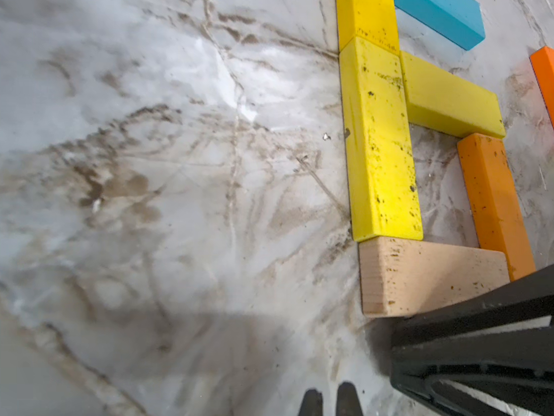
measured depth of the yellow-green plank at (x=450, y=102) (cm) ... 17.8
more distant of the orange plank at (x=492, y=203) / the scuffed yellow plank at (x=382, y=140) ... orange plank
the spot at pixel (x=350, y=314) depth (from camera) (cm) ... 13.1
the spot at pixel (x=504, y=12) compared to the spot at pixel (x=167, y=58), nearer ... spot at pixel (x=167, y=58)
true distance the spot at pixel (x=103, y=120) to the yellow-green plank at (x=450, y=102) (cm) ... 16.5
the spot at pixel (x=122, y=338) depth value (cm) ... 9.8
distance between the scuffed yellow plank at (x=382, y=140) and the orange plank at (x=492, y=203) (cm) ... 8.5
